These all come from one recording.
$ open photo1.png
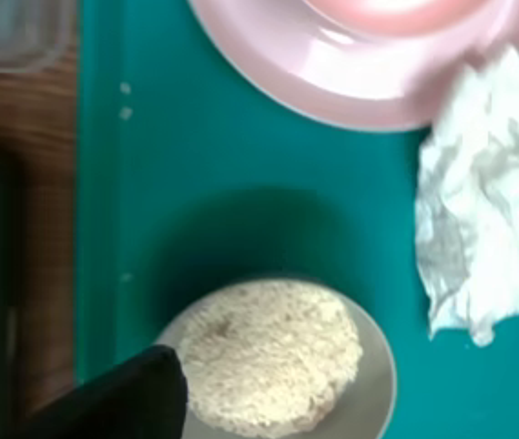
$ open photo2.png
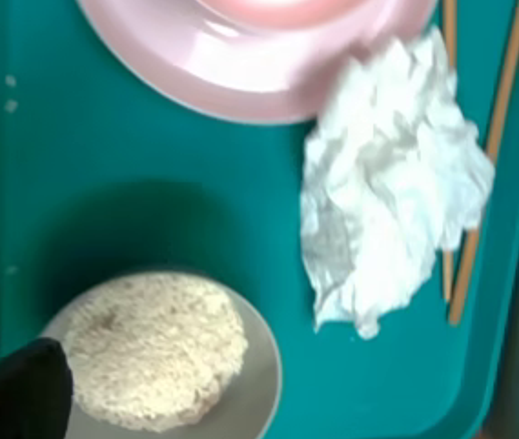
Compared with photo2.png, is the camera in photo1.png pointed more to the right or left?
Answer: left
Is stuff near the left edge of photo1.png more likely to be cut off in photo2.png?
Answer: yes
